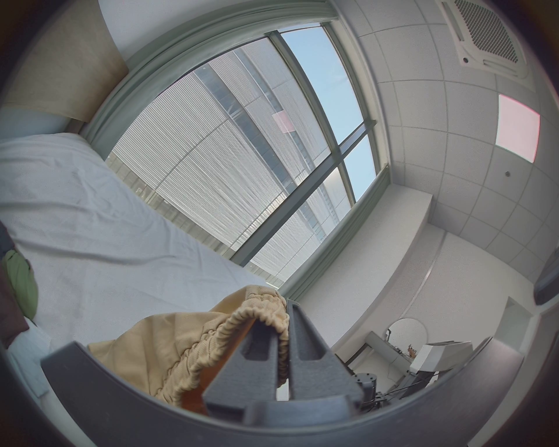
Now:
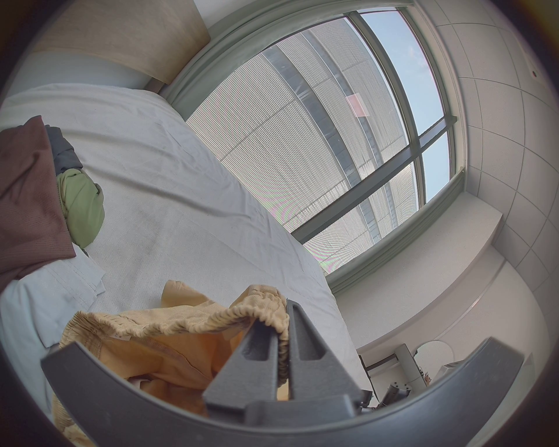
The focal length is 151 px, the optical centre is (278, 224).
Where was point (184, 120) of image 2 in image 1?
[104, 158]
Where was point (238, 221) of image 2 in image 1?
[160, 263]
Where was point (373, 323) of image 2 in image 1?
[334, 322]
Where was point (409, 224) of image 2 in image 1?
[344, 224]
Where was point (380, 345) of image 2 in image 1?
[350, 339]
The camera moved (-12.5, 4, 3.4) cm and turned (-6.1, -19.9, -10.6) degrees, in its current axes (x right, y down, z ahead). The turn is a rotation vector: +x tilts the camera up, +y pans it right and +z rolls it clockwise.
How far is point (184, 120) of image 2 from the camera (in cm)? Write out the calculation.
Match in image 1: (104, 158)
Lens distortion: too large to triangulate
Depth ≈ 74.9 cm
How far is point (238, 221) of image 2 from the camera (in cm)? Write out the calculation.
Match in image 1: (160, 263)
Lens distortion: too large to triangulate
Depth ≈ 61.4 cm
